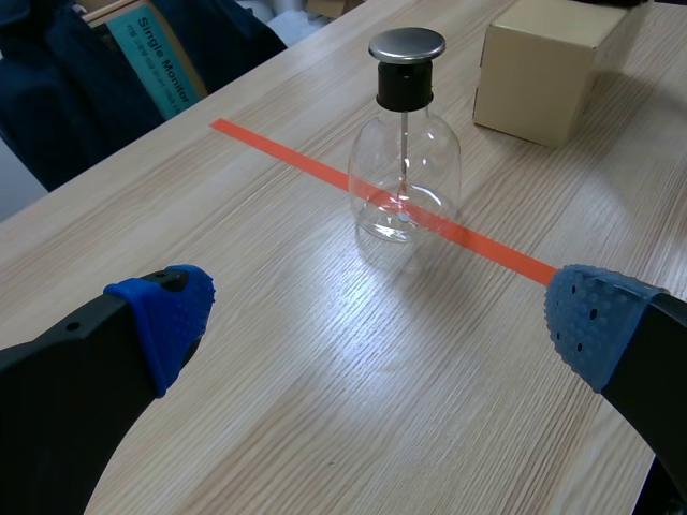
Report the depth value at pixel (376, 75). (Unit: inches)
Answer:
21.8 inches
Which sits further from the lens, pixel (435, 83) or pixel (425, 188)?
Answer:
Pixel (435, 83)
Kindly provide the distance between pixel (435, 83) and pixel (469, 250). (Unit: inches)
Answer:
10.9 inches
Depth estimate for the rod at pixel (405, 150), please. (Unit: inches)
Answer:
12.2 inches
What is the distance between the camera and pixel (469, 250), in inches?
Answer:
13.8 inches
